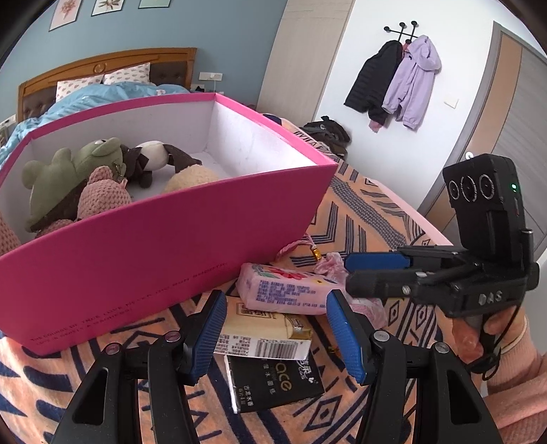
The depth of pixel [361, 87] is 129.3 cm.
The depth of the black tissue pack @ [276, 385] is 11.3 cm.
The depth of pixel [347, 91] is 146.4 cm.
The depth of the beige tissue pack @ [262, 336] is 11.5 cm.
The depth of the pink box @ [151, 252] is 10.5 cm.
The depth of the pink tissue pack @ [286, 289] is 13.6 cm.
Measured from the camera, the closer of pixel [253, 256] and pixel [189, 66] is pixel [253, 256].
The segment joining the black tissue pack @ [276, 385] and the pink box @ [151, 252] has a length of 11.4 cm.
